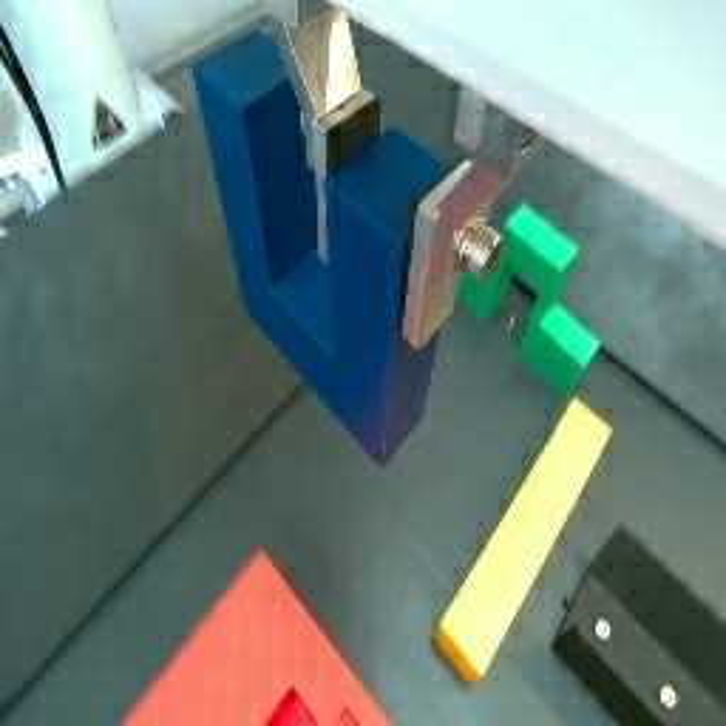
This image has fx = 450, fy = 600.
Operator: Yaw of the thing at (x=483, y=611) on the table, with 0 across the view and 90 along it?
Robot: 47°
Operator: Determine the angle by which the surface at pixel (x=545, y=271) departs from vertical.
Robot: 2°
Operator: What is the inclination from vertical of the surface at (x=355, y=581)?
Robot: 90°
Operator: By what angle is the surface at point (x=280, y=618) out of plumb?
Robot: 89°
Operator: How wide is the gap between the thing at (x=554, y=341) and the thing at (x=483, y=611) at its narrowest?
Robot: 2.7 centimetres
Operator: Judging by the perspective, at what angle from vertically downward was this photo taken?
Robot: 36°
